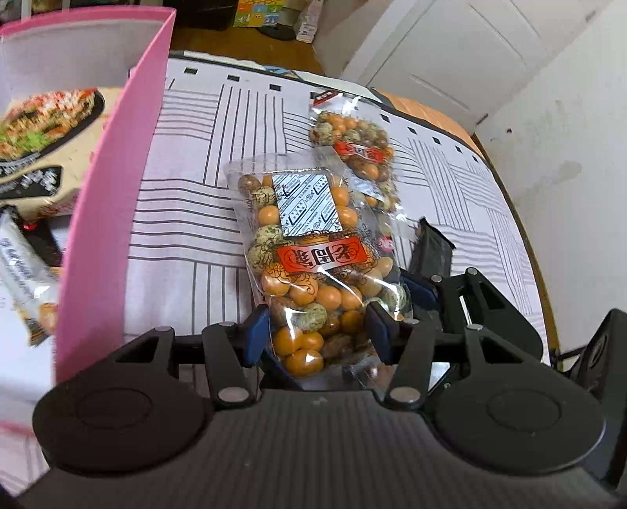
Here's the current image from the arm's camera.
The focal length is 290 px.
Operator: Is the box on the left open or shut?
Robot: Open at the top
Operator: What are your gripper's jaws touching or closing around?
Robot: My jaws are around a clear packet of round snacks with a red label.
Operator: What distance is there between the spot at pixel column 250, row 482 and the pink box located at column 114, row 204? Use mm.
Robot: 144 millimetres.
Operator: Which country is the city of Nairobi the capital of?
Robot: Nairobi is the capital of Kenya.
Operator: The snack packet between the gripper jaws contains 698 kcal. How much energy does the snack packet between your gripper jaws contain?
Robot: The snack packet contains 698 kcal.
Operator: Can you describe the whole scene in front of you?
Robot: I see a table covered with a white cloth patterned with black lines, with clear packets of round brown and orange snacks on it. To the left is a pink-sided box with packaged food inside. My black gripper is in the foreground, and a white door and wall are in the background.
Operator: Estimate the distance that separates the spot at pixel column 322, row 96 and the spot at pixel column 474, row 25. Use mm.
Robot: 1202 millimetres.
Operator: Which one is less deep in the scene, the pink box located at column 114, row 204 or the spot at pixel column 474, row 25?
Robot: The pink box located at column 114, row 204.
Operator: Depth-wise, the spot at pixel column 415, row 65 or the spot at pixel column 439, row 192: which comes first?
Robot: The spot at pixel column 439, row 192.
